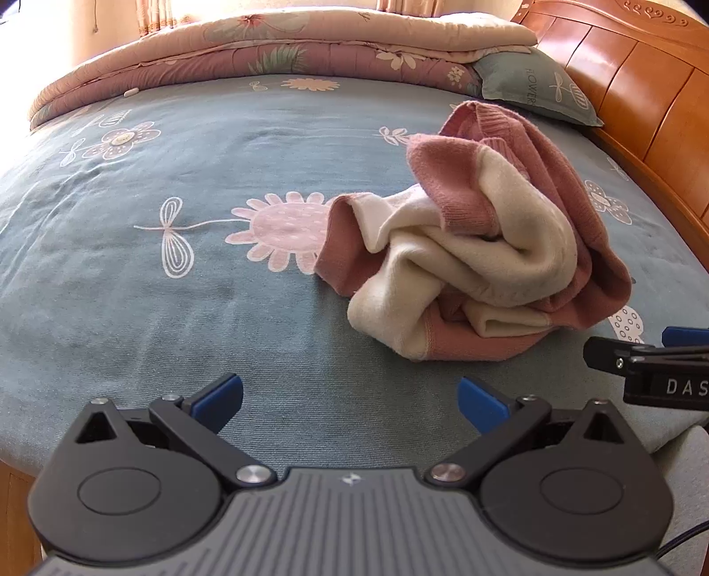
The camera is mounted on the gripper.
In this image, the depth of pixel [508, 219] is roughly 6.8 inches.
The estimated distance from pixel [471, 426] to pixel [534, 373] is 3.1 inches.
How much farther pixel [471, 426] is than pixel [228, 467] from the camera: 5.9 inches.
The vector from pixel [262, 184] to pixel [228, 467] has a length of 14.9 inches.
